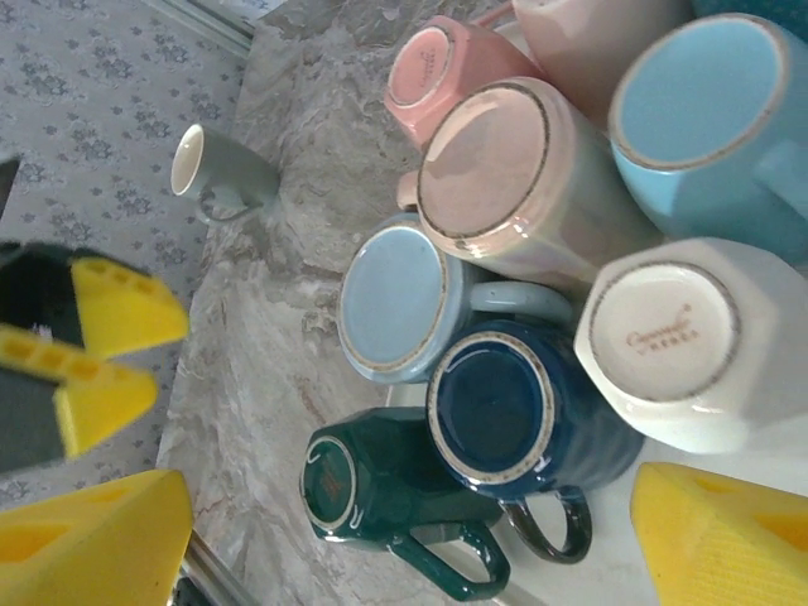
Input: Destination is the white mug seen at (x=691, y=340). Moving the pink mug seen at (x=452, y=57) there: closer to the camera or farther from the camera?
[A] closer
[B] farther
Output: [A] closer
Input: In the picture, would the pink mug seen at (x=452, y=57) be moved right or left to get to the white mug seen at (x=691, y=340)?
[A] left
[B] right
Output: [B] right
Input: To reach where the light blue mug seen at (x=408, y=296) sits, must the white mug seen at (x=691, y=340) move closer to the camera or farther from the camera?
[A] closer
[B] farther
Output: [B] farther
